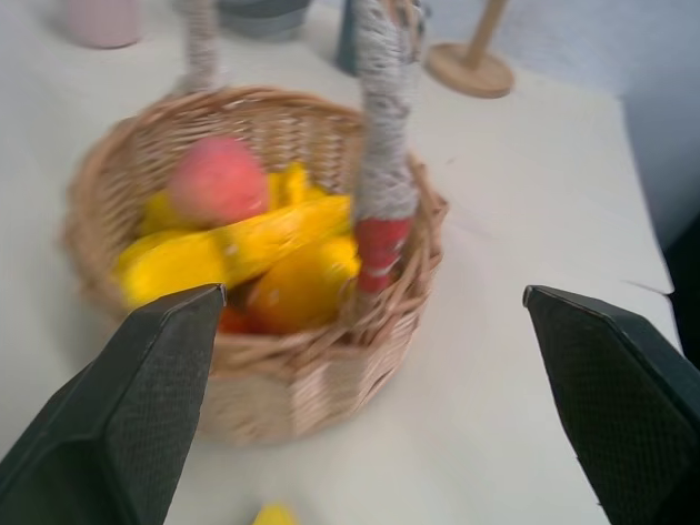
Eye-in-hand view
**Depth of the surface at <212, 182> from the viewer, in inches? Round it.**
Roughly 9in.

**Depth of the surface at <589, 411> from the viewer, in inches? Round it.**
Roughly 3in.

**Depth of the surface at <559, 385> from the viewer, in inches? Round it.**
Roughly 3in.

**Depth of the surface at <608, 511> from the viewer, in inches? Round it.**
Roughly 3in.

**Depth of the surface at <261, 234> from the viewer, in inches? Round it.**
Roughly 10in.

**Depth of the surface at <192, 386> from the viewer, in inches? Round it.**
Roughly 3in.

